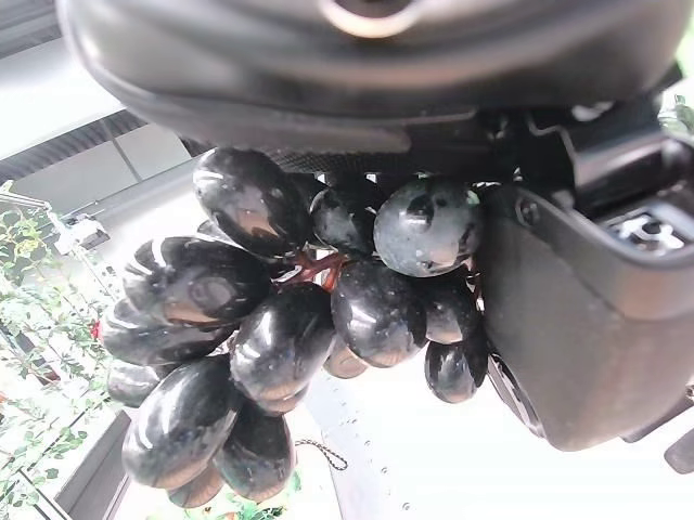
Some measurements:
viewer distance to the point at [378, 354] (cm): 7
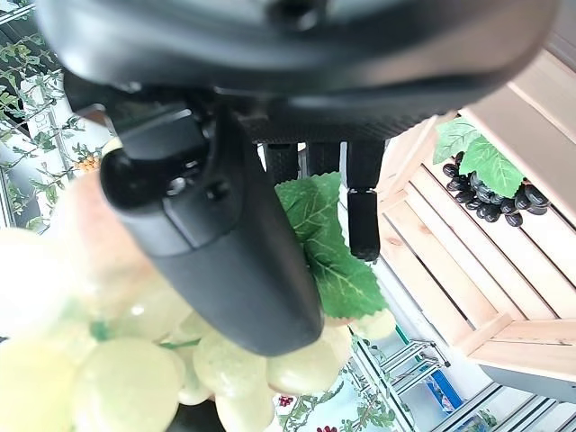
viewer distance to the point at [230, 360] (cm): 9
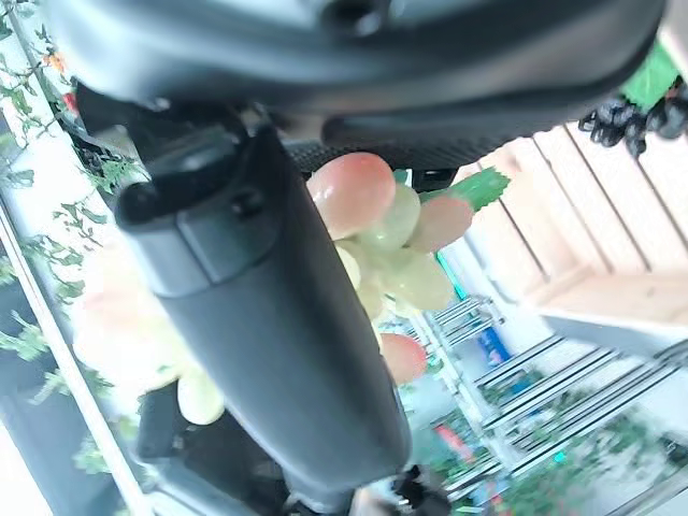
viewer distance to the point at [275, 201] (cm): 6
